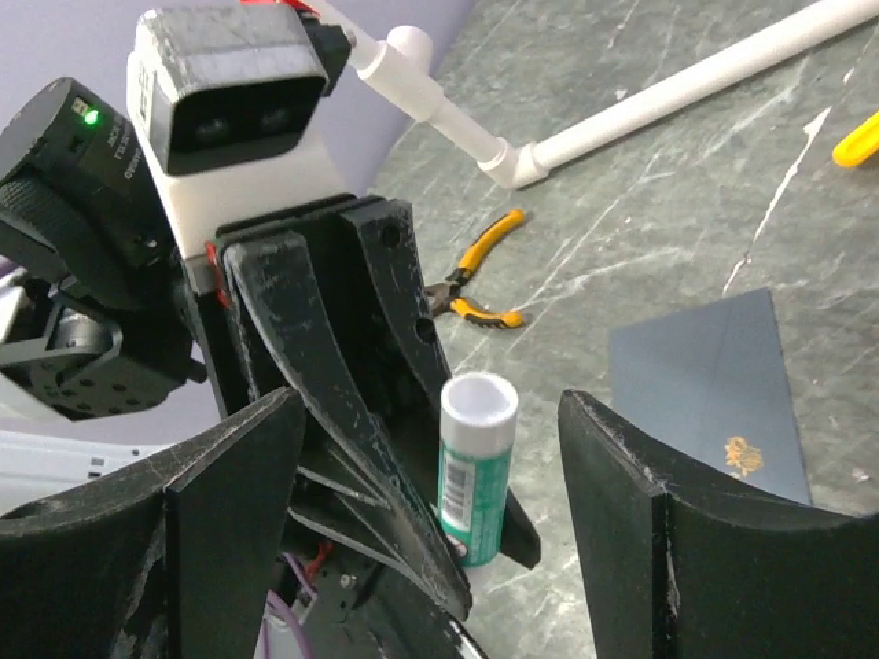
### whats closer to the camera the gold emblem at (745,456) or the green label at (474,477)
The green label

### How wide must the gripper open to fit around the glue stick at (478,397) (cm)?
Roughly 1.8cm

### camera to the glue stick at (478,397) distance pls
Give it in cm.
Roughly 14.3cm

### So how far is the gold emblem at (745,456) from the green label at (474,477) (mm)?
Roughly 253mm

